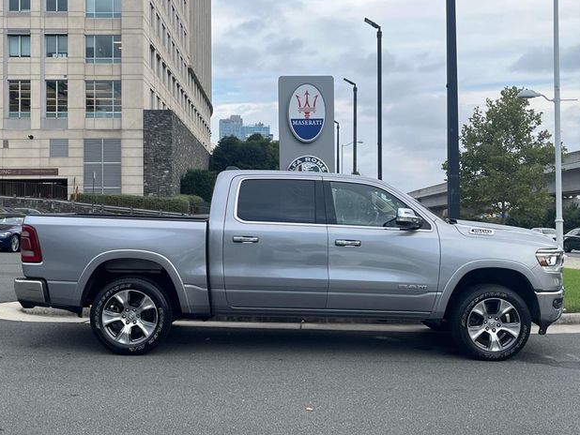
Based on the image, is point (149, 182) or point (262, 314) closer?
point (262, 314)

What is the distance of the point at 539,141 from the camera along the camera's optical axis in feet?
118

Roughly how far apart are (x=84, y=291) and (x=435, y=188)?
218ft

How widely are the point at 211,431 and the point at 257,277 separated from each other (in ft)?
7.61

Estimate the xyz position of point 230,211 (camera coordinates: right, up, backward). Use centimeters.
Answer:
(-65, 7, -699)

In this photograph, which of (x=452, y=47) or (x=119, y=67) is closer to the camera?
(x=452, y=47)

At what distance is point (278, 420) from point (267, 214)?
261 centimetres

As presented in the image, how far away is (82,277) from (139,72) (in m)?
40.9

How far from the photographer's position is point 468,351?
6.98m

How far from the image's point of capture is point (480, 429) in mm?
4848

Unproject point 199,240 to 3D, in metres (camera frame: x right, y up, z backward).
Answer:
(-0.96, -0.25, -6.84)

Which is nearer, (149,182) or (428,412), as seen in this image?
(428,412)

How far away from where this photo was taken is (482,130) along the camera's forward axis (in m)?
35.9

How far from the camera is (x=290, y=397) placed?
5582 millimetres

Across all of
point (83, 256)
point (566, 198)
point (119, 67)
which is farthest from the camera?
point (566, 198)

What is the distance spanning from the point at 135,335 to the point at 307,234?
7.03ft

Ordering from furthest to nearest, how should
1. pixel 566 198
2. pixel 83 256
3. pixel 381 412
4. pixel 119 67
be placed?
pixel 566 198, pixel 119 67, pixel 83 256, pixel 381 412

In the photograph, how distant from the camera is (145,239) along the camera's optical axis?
683cm

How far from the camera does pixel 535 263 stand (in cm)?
693

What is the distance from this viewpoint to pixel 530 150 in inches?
1374

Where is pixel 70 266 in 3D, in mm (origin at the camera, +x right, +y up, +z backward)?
(-2337, -526, -6842)

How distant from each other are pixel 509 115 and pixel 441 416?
32.6 metres

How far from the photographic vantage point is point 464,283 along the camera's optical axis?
7117mm
